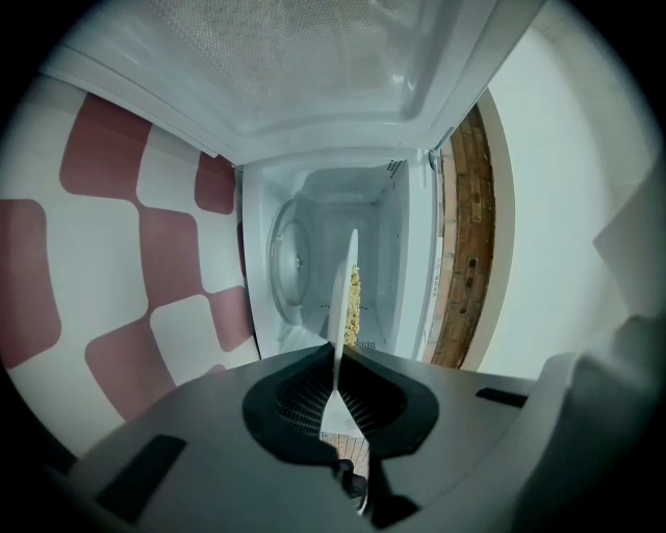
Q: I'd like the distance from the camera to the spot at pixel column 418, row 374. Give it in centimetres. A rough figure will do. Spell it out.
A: Six centimetres.
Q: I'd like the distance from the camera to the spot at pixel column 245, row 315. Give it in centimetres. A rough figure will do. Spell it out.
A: Twenty-one centimetres.
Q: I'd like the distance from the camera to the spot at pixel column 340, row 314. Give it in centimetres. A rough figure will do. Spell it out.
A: Ten centimetres.
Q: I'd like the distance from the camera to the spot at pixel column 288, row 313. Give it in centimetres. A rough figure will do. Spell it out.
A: Twenty-seven centimetres.
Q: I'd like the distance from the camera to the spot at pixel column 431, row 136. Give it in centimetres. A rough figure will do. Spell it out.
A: Eleven centimetres.
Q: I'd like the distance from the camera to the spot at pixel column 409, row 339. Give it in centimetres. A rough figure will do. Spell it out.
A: Eighteen centimetres.
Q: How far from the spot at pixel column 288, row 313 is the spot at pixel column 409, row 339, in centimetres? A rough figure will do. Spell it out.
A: Twenty centimetres.
